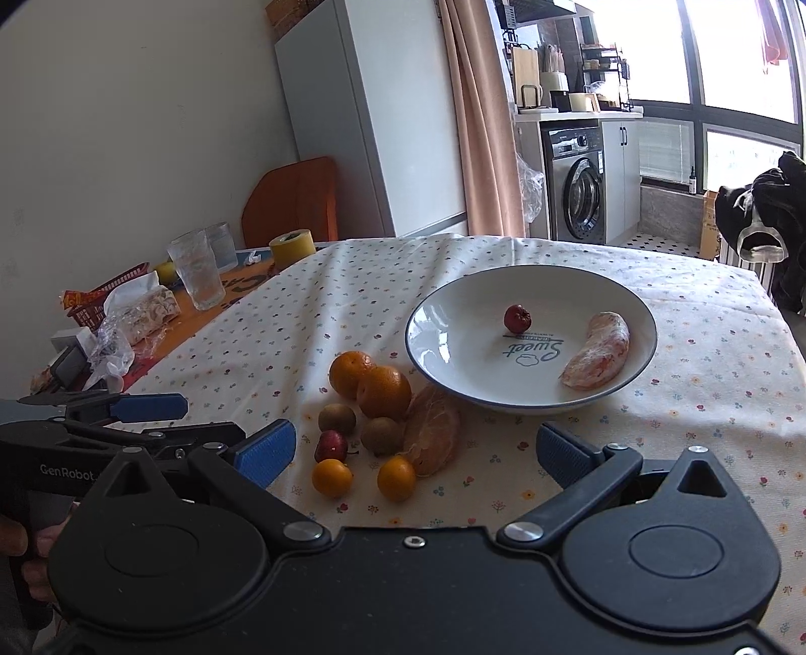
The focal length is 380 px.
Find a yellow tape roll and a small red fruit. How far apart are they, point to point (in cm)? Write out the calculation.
Yellow tape roll: pixel (292, 246), depth ≈ 63.1 cm
Small red fruit: pixel (516, 319), depth ≈ 32.9 cm
Offset in the image plane ≈ 33.7 cm
Depth offset = 63.1 − 32.9 = 30.2 cm
Distance = √(offset in the image plane² + depth offset²) = √(33.7² + 30.2²) = 45.3 cm
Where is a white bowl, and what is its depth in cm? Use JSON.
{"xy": [460, 344], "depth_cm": 33.6}
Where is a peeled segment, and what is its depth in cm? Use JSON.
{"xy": [432, 419], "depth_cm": 24.7}
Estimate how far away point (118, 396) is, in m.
0.19
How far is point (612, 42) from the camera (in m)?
1.85
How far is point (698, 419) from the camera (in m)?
0.21
